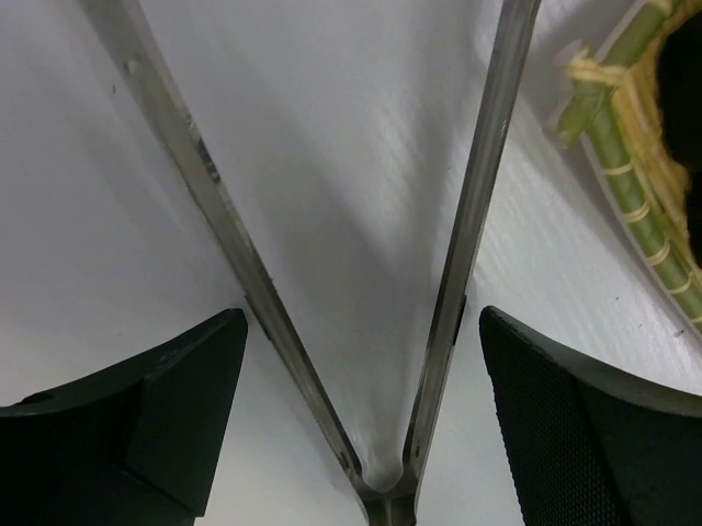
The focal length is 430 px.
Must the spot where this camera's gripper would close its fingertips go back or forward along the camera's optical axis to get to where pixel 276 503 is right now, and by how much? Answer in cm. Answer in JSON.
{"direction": "forward", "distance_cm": 3.9}

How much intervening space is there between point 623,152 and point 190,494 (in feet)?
0.467

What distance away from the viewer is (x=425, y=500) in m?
0.192

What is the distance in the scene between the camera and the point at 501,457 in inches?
7.23

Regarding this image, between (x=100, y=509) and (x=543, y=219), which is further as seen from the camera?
(x=543, y=219)

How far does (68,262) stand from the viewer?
0.454 ft

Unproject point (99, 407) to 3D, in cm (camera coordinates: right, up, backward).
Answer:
(-4.3, -2.4, -7.1)

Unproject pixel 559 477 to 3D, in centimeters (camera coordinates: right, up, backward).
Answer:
(4.3, -4.5, -8.9)

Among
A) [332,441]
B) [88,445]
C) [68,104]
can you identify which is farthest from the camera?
[332,441]

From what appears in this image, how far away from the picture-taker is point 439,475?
0.186 m

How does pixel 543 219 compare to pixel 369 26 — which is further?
pixel 543 219

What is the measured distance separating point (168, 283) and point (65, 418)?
85 mm

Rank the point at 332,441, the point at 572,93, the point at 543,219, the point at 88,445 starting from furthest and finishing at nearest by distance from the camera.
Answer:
the point at 332,441 → the point at 543,219 → the point at 572,93 → the point at 88,445

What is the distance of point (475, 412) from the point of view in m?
0.173

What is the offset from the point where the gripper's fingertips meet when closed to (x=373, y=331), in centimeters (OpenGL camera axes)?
(0.5, -0.5, -0.5)

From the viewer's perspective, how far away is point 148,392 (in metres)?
0.086

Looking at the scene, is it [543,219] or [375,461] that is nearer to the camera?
[543,219]

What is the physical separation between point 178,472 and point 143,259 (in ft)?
0.231

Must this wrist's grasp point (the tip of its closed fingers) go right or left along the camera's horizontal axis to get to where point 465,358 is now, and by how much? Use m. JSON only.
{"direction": "right", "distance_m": 0.040}

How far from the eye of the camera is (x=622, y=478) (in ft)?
0.219

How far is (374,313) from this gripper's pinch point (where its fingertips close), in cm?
0.6

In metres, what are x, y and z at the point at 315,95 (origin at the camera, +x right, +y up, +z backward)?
(-0.012, 0.048, -0.122)

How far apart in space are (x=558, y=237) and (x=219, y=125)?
0.114 metres

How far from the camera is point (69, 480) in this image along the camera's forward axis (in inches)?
2.55

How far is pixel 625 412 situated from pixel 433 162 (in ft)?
0.285

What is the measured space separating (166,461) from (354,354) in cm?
7.8

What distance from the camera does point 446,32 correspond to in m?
0.117
